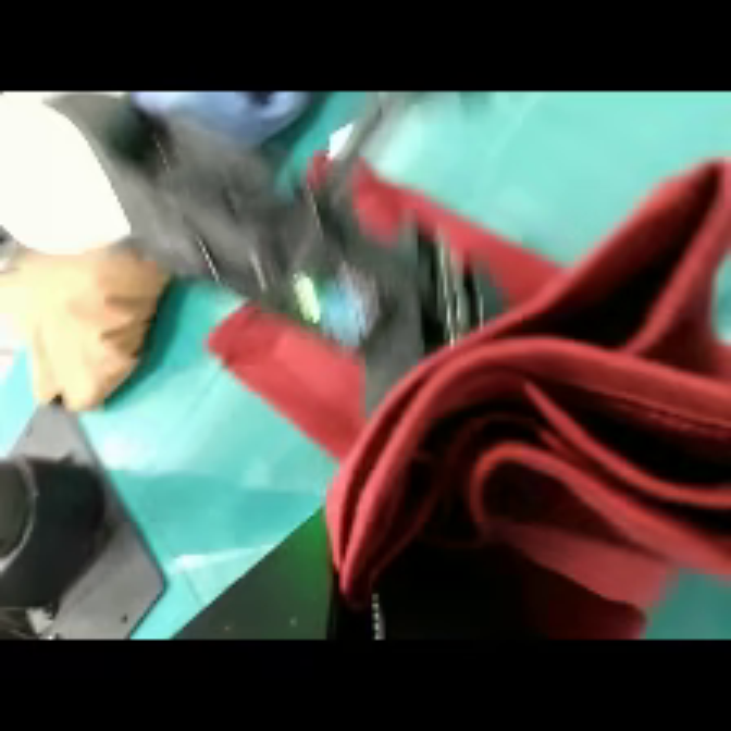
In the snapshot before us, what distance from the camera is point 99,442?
2.355 ft

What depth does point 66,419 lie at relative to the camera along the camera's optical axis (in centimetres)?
75.3

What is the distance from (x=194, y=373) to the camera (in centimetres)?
64.4

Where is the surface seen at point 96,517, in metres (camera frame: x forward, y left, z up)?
(0.696, 0.206, -0.104)

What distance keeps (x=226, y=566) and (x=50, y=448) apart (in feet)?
0.924

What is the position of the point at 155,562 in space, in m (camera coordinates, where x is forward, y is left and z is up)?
(0.639, 0.139, -0.134)

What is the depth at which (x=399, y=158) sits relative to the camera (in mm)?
534

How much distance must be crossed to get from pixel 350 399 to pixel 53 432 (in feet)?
1.273

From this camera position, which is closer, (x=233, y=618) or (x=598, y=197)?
(x=233, y=618)

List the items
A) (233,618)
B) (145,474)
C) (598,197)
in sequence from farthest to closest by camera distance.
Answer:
(145,474) → (598,197) → (233,618)

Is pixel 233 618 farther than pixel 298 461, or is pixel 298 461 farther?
pixel 298 461

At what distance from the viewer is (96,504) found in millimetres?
697

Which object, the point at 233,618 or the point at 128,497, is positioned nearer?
the point at 233,618

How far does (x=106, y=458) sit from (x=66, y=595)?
0.135m

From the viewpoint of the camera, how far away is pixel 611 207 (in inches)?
16.89

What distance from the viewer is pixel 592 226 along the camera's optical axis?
434mm

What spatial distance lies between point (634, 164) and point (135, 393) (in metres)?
0.457

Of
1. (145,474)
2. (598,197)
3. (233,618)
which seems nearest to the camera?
(233,618)

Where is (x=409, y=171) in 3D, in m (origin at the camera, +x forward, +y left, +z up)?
(0.526, -0.065, 0.165)

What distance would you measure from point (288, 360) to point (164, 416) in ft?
0.531

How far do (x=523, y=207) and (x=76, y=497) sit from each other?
0.460 m

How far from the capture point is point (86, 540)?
2.271ft

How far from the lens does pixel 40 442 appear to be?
778mm
